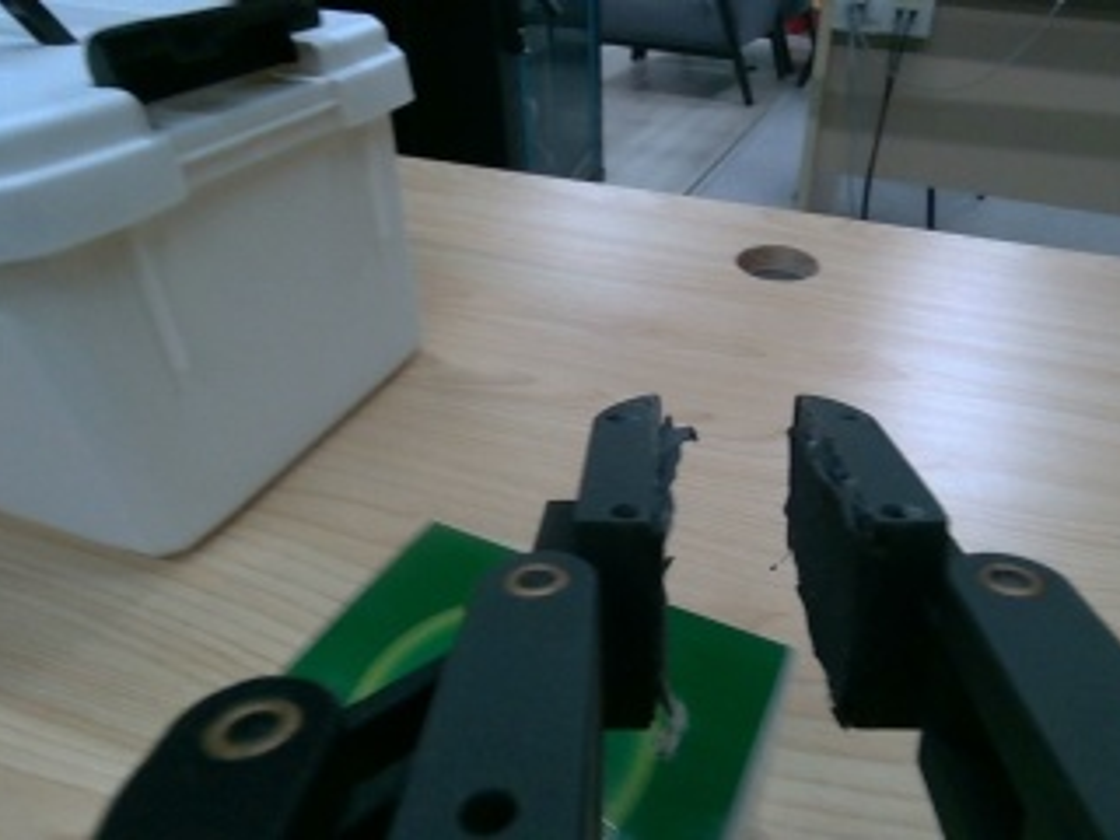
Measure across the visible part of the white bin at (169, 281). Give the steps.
Physical size ~ 14.1 cm
Opposite edges: (173, 99), (173, 551)
Size in pixels = 551 - 99 = 452 px
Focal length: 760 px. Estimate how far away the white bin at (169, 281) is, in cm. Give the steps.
Distance = focal length * physical size / size in pixels = 760 * 14.1 / 452 = 23.7 cm
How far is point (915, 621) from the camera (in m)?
0.076
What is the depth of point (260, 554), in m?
0.261
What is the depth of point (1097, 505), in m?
0.290
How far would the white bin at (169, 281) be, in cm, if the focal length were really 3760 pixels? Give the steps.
Distance = focal length * physical size / size in pixels = 3760 * 14.1 / 452 = 117.3 cm
